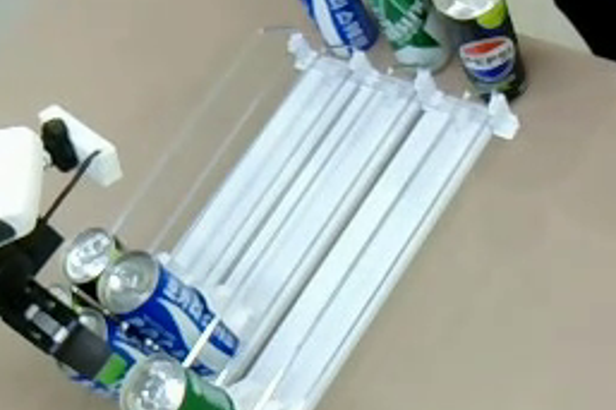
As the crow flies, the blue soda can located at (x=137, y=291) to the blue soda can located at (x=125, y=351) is 4.5 cm.
